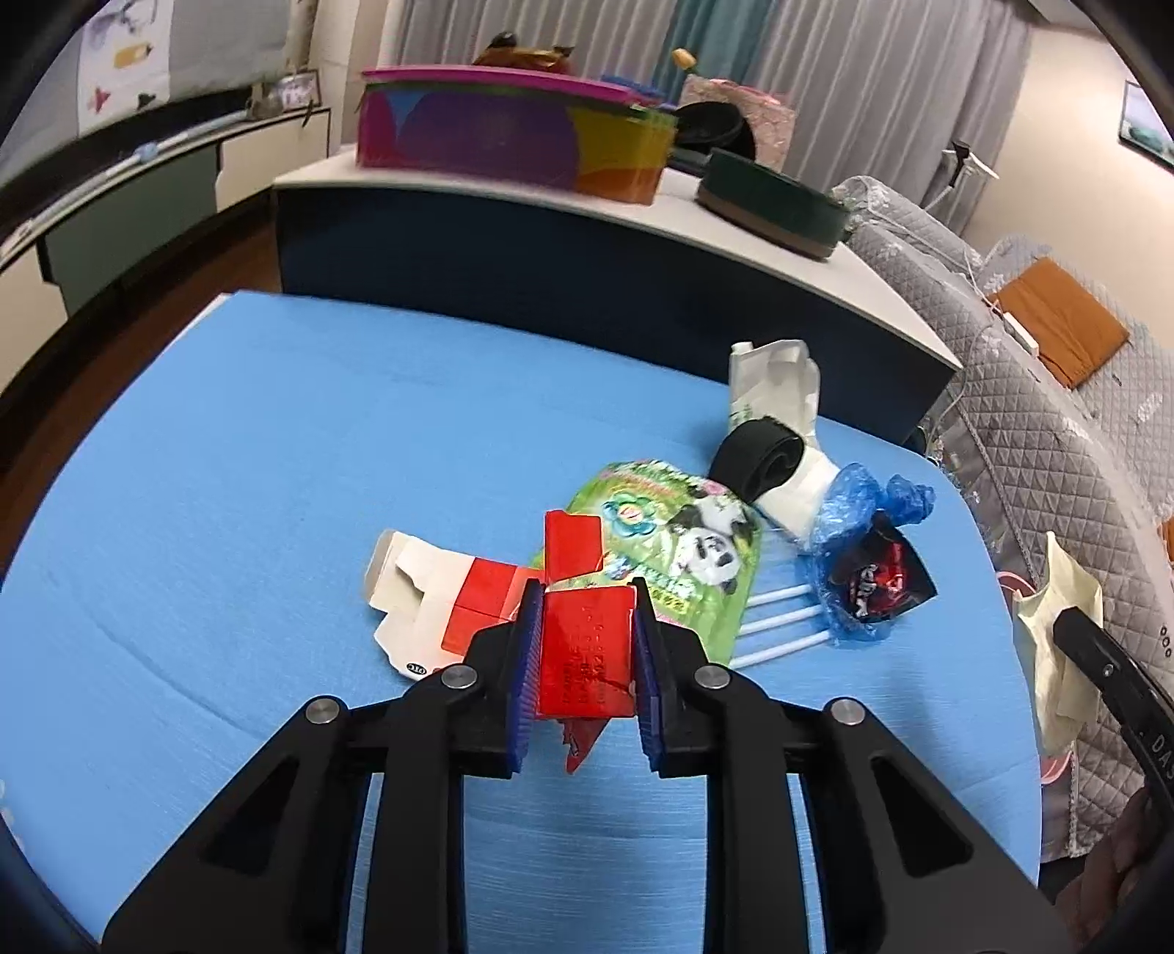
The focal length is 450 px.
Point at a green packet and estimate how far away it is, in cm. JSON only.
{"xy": [674, 528], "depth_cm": 21.2}
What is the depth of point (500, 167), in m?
0.261
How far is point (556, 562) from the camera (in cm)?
13.1
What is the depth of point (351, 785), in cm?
5.7
